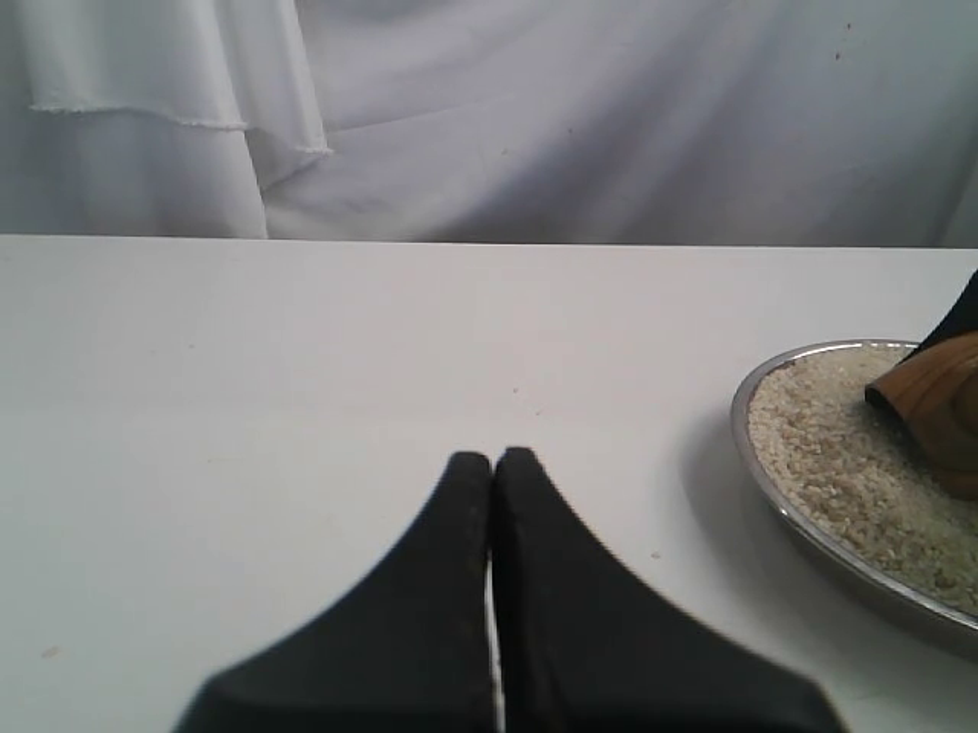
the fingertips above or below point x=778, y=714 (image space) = above
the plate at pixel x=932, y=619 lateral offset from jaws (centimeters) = right 17
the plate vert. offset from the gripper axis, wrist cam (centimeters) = down 13
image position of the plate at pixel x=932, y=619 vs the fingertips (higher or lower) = lower
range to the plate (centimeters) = 29
